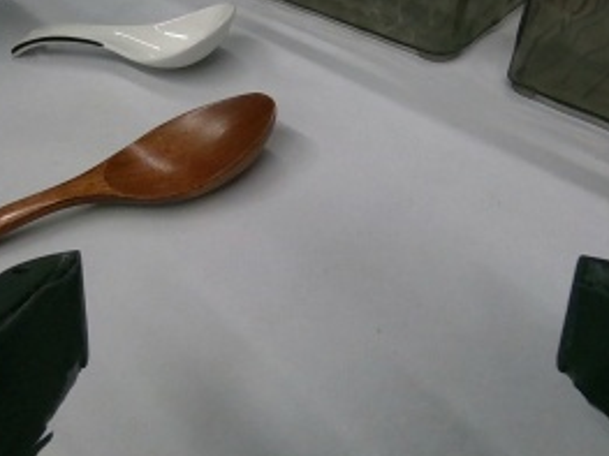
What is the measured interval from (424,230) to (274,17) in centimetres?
15.4

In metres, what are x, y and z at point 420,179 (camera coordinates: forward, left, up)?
(0.175, -0.039, 0.017)

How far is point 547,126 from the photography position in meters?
0.186

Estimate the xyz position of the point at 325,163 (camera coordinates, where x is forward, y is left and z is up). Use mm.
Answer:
(185, -7, 24)

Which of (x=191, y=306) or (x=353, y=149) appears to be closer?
(x=191, y=306)

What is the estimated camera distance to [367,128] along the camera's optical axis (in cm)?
19.5

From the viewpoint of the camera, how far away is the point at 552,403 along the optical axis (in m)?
0.124

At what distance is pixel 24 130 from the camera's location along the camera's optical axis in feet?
0.714

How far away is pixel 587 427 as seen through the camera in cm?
12.0

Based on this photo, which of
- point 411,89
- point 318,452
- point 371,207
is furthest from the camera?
point 411,89

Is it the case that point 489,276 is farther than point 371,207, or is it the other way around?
point 371,207

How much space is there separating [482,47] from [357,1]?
58 mm

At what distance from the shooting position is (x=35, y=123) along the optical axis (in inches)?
8.66

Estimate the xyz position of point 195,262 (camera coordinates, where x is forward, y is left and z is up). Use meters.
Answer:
(0.161, 0.035, -0.011)

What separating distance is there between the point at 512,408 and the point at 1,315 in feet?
0.372

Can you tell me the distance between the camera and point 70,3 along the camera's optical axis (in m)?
0.298

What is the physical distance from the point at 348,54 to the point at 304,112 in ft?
0.143

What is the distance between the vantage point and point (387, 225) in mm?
164

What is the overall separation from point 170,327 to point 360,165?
0.087m

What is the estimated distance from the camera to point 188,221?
0.567 ft

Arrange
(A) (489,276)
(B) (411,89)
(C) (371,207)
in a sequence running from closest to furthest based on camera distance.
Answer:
(A) (489,276) → (C) (371,207) → (B) (411,89)

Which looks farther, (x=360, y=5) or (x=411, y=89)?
(x=360, y=5)

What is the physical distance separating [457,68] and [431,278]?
10.6cm
